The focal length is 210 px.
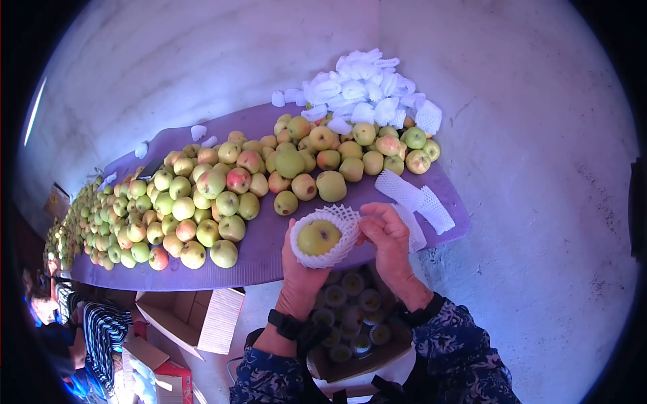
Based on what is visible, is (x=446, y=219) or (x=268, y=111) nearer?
(x=446, y=219)

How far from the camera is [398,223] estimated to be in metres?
0.29

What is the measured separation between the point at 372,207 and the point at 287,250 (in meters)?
0.14

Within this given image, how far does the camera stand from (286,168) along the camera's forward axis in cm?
47.9

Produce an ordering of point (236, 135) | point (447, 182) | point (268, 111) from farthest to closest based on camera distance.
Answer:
point (268, 111)
point (236, 135)
point (447, 182)

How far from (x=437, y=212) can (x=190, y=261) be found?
1.958ft

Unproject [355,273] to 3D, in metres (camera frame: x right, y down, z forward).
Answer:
(0.091, 0.231, 0.715)

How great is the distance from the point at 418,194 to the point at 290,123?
1.309 ft

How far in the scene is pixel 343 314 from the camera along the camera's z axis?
26.36 inches

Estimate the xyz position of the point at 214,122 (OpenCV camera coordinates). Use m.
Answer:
(-0.570, -0.428, 0.842)

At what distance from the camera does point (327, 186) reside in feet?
1.56

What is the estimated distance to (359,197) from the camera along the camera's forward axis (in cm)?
51.3

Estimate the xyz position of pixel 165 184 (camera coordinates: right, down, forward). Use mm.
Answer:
(-474, -71, 458)

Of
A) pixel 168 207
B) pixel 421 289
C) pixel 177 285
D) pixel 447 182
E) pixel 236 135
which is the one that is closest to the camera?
pixel 421 289

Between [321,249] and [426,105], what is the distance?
1.494 ft

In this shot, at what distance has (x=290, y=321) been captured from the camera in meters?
0.28

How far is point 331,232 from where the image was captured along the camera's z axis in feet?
0.96

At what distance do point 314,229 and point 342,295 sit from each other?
471 mm

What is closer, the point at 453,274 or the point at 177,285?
the point at 177,285

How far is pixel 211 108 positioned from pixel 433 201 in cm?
100.6

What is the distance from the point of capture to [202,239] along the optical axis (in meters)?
0.43

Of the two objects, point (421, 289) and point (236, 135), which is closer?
point (421, 289)

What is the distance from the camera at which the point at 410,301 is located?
0.27m
